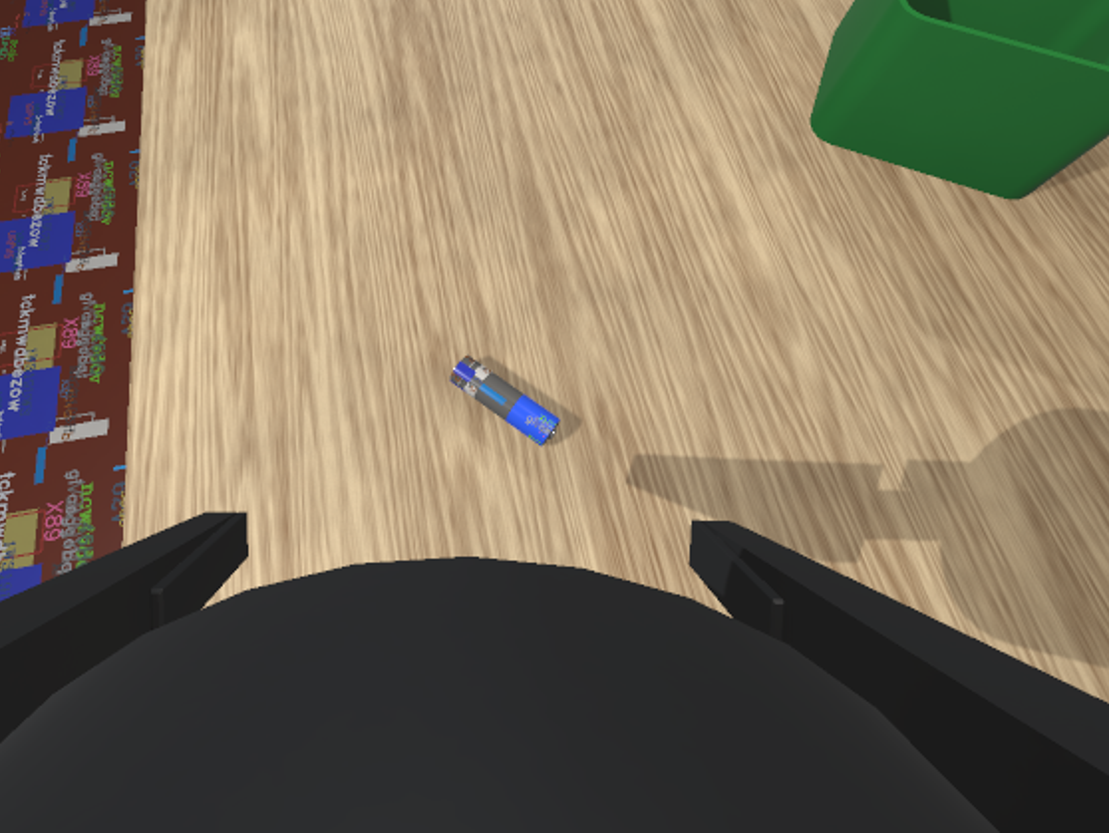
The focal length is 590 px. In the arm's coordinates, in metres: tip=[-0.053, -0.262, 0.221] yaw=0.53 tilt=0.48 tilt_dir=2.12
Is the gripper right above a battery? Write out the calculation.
Battery: pixel (505, 400)
Going straight down, the gripper lands at: (471, 567)
Gap right in the picture ≈ 0.013 m
Gap up in the picture ≈ 0.067 m
Picture right, in the arm's axes = (cos(yaw), sin(yaw)) = (cos(0.53), sin(0.53)) = (0.863, 0.506)
Picture up, in the arm's axes = (-sin(yaw), cos(yaw)) = (-0.506, 0.863)
Move = gap right * picture right + gap up * picture up = 0.013 * (0.863, 0.506) + 0.067 * (-0.506, 0.863) = (-0.023, 0.064) m
New position = tip + move = (-0.053, -0.262) + (-0.023, 0.064) = (-0.076, -0.198) m
Length of the move = sqrt((-0.023)^2 + 0.064^2) = 0.068 m
Lined up (within 0.02 m)? 0.068 >= 0.02, so no
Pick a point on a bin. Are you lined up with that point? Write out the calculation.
Bin: pixel (968, 78)
Going straight down, the gripper lands at: (471, 567)
Gap right in the picture ≈ 0.221 m
Gap up in the picture ≈ 0.210 m
Picture right, in the arm's axes = (cos(yaw), sin(yaw)) = (cos(0.53), sin(0.53)) = (0.863, 0.506)
Picture up, in the arm's axes = (-sin(yaw), cos(yaw)) = (-0.506, 0.863)
Move = gap right * picture right + gap up * picture up = 0.221 * (0.863, 0.506) + 0.210 * (-0.506, 0.863) = (0.084, 0.293) m
New position = tip + move = (-0.053, -0.262) + (0.084, 0.293) = (0.031, 0.031) m
Length of the move = sqrt(0.084^2 + 0.293^2) = 0.305 m
Lined up (within 0.02 m)? 0.305 >= 0.02, so no
